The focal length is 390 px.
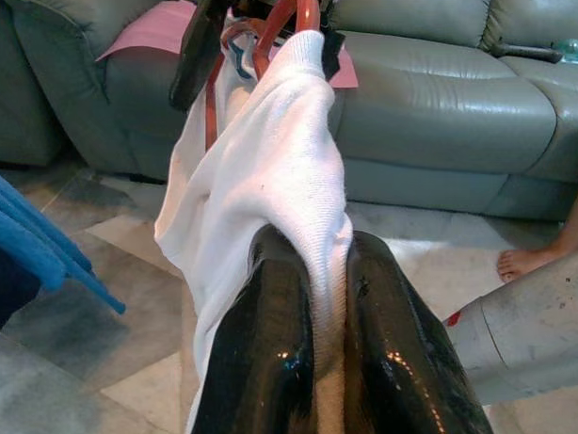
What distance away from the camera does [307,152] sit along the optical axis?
3.57 inches

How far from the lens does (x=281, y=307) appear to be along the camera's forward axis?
63 mm

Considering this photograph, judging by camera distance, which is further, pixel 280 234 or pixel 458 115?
pixel 458 115

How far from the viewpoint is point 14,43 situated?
882mm

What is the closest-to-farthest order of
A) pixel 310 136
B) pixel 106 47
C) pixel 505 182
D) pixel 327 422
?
pixel 327 422
pixel 310 136
pixel 106 47
pixel 505 182

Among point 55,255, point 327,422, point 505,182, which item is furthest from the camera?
point 505,182

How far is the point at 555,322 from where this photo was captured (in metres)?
0.309

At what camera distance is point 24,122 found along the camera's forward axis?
1.009 metres

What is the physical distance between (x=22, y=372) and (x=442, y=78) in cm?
117.1

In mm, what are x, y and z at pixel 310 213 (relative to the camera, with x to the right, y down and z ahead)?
(4, -1, 79)

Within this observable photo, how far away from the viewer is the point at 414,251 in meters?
1.149

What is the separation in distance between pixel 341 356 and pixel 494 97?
101.6 cm

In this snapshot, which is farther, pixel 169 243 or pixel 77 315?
pixel 77 315

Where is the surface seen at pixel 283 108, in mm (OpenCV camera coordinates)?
(-2, -32, 112)

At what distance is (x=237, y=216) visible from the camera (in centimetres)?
10.8

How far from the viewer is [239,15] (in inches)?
8.99

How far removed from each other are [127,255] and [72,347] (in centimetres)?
25.7

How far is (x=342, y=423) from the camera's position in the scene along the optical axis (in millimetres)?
69

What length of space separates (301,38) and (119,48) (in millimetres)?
881

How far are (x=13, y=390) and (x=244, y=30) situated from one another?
0.912 meters

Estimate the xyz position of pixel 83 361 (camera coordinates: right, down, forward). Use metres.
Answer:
(-0.449, 0.317, 0.826)

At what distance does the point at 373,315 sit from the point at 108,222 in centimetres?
113.7

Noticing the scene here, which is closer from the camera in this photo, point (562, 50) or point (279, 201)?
point (279, 201)
